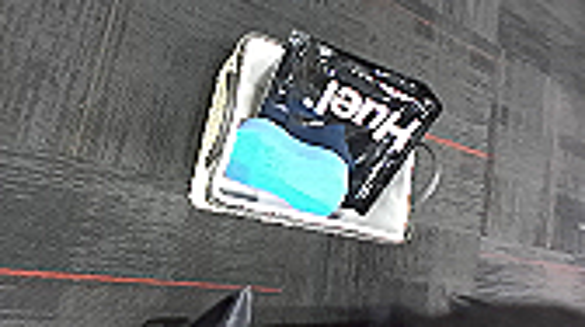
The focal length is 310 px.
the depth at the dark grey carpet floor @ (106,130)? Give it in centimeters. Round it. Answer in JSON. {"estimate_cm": 54}
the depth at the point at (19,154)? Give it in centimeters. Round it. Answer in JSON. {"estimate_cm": 49}
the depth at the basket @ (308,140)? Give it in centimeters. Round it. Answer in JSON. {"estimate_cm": 58}
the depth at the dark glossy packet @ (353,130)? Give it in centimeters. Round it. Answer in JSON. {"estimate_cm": 55}
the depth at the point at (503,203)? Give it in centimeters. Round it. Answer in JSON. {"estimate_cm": 101}
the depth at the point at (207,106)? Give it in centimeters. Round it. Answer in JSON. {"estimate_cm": 62}
